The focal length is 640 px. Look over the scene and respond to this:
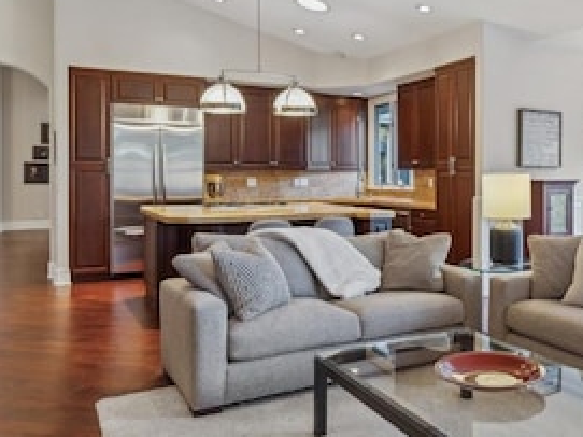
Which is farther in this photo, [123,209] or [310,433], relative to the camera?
[123,209]

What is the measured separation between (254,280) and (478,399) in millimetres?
1507

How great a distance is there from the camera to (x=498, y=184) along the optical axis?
4444mm

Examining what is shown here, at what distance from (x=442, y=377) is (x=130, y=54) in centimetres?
623

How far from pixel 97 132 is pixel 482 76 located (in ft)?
14.0

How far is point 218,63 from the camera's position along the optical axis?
805 cm

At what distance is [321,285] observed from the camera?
158 inches

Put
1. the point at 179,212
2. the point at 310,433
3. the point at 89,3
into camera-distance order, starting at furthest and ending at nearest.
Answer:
1. the point at 89,3
2. the point at 179,212
3. the point at 310,433

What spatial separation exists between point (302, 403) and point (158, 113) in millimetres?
5067

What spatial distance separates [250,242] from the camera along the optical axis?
3949mm

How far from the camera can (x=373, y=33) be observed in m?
6.95

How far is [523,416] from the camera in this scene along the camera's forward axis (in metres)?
2.17

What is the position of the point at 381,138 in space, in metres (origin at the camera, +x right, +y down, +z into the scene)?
(1.27, -1.10, 8.68)

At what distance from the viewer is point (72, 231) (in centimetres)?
754

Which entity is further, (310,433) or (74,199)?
(74,199)

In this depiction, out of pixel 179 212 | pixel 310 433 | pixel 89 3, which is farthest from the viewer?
pixel 89 3

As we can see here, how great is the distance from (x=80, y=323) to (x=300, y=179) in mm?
3841

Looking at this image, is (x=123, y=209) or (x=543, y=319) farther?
(x=123, y=209)

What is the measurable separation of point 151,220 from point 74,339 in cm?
123

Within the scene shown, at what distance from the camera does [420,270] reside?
4104 mm

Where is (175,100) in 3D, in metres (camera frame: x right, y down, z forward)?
(-1.28, -1.39, 7.86)

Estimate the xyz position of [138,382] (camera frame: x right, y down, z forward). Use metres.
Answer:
(-0.83, 0.93, 4.02)

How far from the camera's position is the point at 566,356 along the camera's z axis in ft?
10.5
